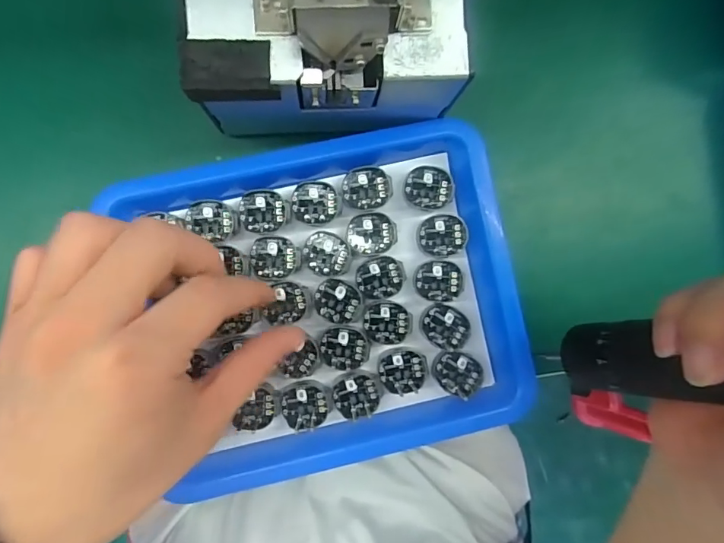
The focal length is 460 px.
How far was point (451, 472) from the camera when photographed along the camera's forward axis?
1.223 ft

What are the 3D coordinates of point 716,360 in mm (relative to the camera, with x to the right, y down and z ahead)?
(122, 30, 158)

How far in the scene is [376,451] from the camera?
0.872 ft

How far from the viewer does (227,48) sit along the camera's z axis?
191 millimetres

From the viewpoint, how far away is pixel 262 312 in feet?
0.845

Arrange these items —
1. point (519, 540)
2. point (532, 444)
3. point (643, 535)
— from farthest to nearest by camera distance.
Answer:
point (532, 444) → point (519, 540) → point (643, 535)

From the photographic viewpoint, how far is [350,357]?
0.260 metres

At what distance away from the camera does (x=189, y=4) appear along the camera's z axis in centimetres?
18.9

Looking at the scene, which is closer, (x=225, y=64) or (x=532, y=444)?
(x=225, y=64)

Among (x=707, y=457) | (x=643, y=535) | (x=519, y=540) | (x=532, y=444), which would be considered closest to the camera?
(x=707, y=457)

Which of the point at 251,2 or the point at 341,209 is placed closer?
the point at 251,2

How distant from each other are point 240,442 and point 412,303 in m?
0.126

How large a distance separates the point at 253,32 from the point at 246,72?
16 mm

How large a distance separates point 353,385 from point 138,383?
0.434 ft

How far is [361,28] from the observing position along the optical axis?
7.29 inches

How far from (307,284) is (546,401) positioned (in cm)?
95.2

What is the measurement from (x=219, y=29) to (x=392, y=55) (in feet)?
0.239

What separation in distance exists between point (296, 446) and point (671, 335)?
0.197 m

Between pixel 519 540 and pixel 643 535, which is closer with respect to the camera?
pixel 643 535

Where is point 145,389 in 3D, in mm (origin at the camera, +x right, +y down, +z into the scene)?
(-72, 39, 152)

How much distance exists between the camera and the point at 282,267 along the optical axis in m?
0.258

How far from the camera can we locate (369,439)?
0.878 ft

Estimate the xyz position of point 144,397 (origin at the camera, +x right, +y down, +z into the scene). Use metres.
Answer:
(-0.072, 0.042, 0.153)
